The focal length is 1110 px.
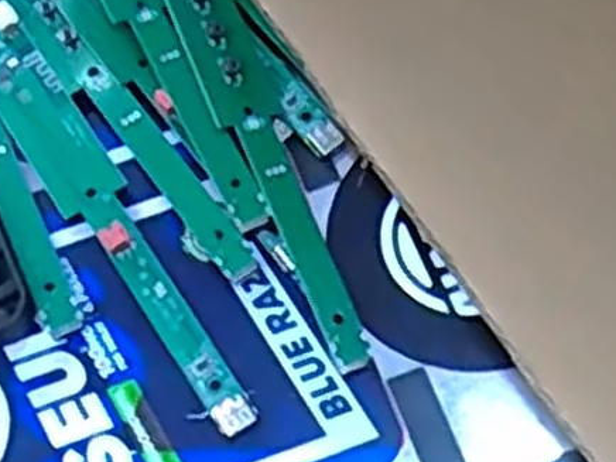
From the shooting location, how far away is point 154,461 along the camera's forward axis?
0.269 meters

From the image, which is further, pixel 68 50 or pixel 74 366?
pixel 68 50

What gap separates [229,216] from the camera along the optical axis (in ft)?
0.949

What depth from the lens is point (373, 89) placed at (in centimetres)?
29.5

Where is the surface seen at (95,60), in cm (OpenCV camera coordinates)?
(-6.0, -4.8, 31.1)

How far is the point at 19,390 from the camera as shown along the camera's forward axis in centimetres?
27.6

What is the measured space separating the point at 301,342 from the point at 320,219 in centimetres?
3.4

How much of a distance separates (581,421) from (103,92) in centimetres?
15.3

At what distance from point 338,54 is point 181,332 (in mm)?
86

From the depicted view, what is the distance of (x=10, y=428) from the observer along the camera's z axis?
0.273m

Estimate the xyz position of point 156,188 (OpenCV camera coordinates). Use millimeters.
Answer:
(-42, -12, 302)

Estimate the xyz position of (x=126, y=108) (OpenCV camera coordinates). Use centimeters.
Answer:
(-5.0, -3.4, 30.3)

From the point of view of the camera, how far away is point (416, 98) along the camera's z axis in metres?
0.293

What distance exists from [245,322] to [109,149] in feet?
0.207

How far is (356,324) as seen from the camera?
0.279 meters

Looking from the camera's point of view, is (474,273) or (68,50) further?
(68,50)

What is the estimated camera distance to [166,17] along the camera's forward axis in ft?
1.013

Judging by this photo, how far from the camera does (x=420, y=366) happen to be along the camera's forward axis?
27.7 cm

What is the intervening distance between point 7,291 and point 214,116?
7.1 cm

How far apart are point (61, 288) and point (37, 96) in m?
0.057

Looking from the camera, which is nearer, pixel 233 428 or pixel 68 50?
pixel 233 428
